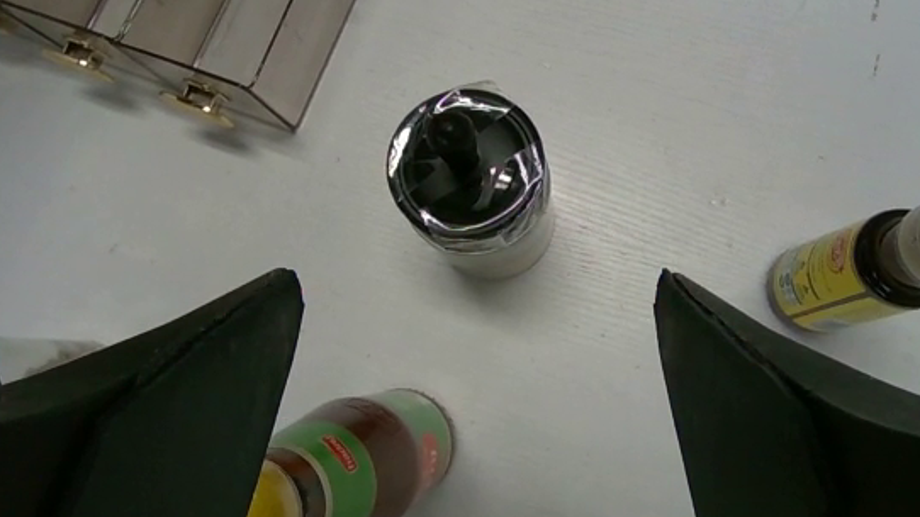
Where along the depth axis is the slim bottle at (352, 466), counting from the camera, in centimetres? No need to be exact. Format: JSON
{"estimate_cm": 21}

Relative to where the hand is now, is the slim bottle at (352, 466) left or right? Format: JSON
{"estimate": "left"}

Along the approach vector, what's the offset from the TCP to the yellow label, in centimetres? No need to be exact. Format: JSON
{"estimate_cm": 7}

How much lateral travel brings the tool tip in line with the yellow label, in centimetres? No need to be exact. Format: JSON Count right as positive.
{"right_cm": 14}

